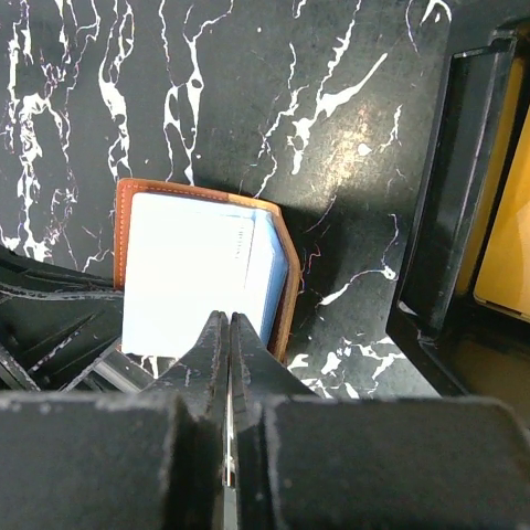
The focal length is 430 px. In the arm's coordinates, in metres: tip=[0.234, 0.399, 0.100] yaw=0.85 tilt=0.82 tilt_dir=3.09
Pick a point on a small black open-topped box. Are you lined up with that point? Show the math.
Small black open-topped box: at (488, 314)
Going straight down, the gripper lands at: (328, 271)
Gap right in the picture ≈ 0.073 m
Gap up in the picture ≈ -0.005 m
Picture right, in the arm's axes = (cos(yaw), sin(yaw)) = (cos(0.85), sin(0.85)) = (0.660, 0.751)
Picture up, in the arm's axes = (-sin(yaw), cos(yaw)) = (-0.751, 0.660)
Move = gap right × picture right + gap up × picture up = 0.073 × (0.660, 0.751) + (-0.005) × (-0.751, 0.660) = (0.052, 0.052) m
Target = tip + move = (0.234, 0.399) + (0.052, 0.052) = (0.286, 0.451) m
Distance to move = √(0.052² + 0.052²) = 0.074 m
Lined up (within 0.02 m)? 0.074 ≥ 0.02, so no
